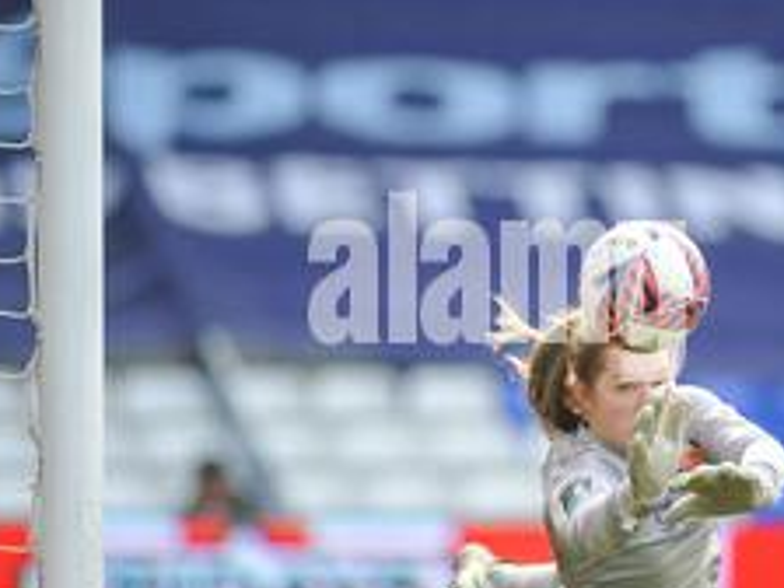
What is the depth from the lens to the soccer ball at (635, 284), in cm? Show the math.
Opposite edges: (578, 284), (711, 284)
Physical size across the view: about 25.5 cm
Size in pixels = 711 - 578 = 133 px
Focal length: about 3130 px
Depth = focal length * physical size / size in pixels = 3130 * 25.5 / 133 = 600.1 cm
